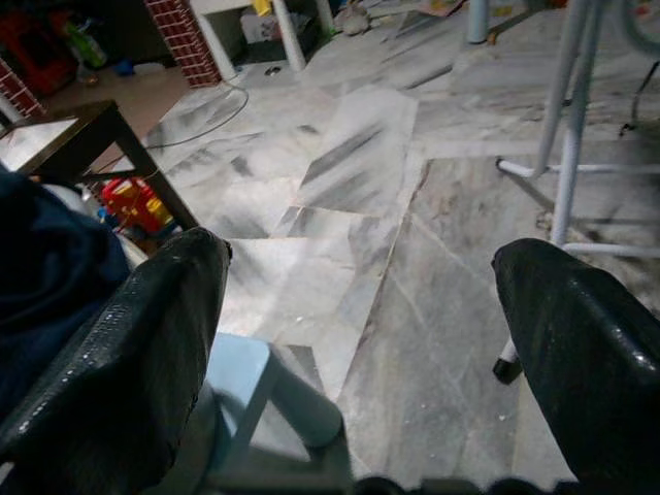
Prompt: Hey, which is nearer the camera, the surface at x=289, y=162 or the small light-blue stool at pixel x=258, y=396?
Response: The small light-blue stool at pixel x=258, y=396.

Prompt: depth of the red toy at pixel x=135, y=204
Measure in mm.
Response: 1213 mm.

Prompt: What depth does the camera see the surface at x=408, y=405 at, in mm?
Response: 737 mm.

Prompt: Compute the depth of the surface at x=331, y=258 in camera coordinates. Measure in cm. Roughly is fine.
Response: 101 cm.

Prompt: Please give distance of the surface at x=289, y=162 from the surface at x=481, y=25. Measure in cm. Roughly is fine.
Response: 88 cm.

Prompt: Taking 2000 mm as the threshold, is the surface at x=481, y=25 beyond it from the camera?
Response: No.

